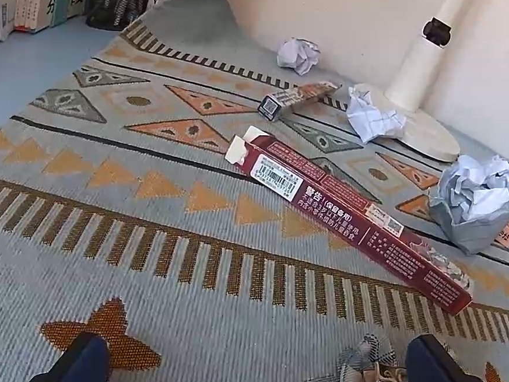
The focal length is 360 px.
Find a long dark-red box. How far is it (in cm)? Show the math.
Position in the image: (263, 158)
Endpoints: (340, 237), (366, 199)
Apparent size = √((366 − 340)² + (237 − 199)²) = 46 px
True size ≈ 2.7 cm
Depth = focal length × true size / apparent size = 360 × 2.7 / 46 = 21.1 cm
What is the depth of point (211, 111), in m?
0.269
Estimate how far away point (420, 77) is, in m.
0.390
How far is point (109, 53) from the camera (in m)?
0.297
